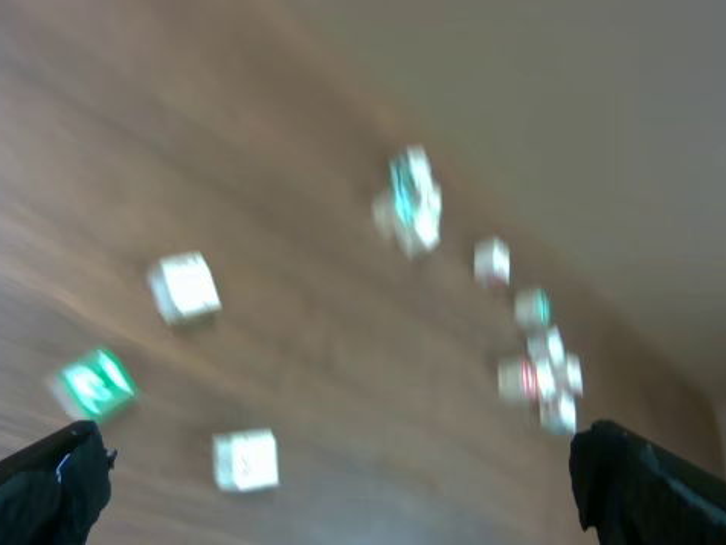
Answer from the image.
<question>Turning the camera which way, left or right, would succeed in moving the plain pale cube seen at (246, 451) toward the centre of the frame?</question>
<answer>Left.</answer>
<question>Would a left-to-right scan of this photo reach the plain pale cube seen at (246, 451) before the green cube seen at (93, 385)?</question>
<answer>No.</answer>
